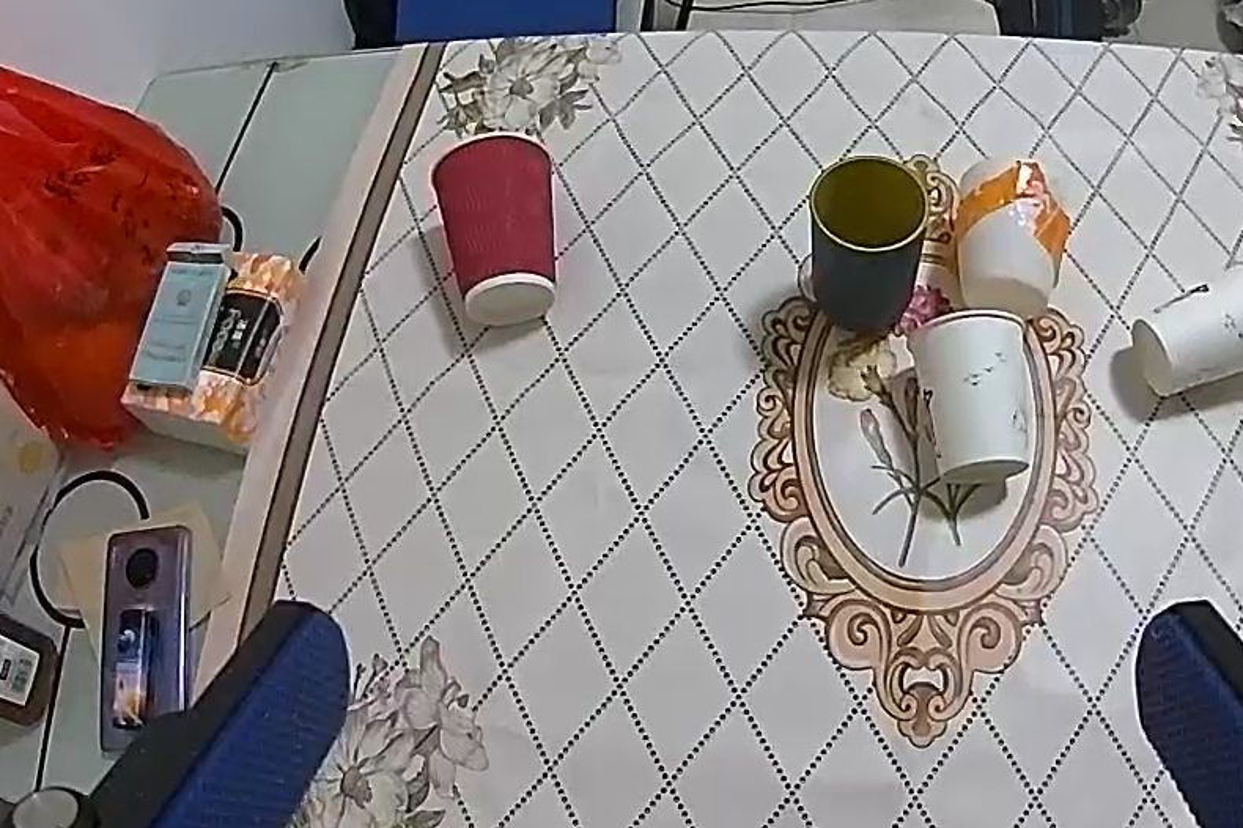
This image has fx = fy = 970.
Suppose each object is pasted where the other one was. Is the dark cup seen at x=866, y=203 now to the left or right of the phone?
left
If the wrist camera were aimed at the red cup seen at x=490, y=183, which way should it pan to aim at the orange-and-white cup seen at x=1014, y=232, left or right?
right
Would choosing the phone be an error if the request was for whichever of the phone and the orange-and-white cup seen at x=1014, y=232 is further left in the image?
no
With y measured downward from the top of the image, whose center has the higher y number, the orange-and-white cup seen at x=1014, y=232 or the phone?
the phone
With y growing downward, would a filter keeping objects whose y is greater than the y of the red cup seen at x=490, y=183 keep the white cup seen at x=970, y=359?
yes
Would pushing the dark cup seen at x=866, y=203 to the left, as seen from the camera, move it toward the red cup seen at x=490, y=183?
yes
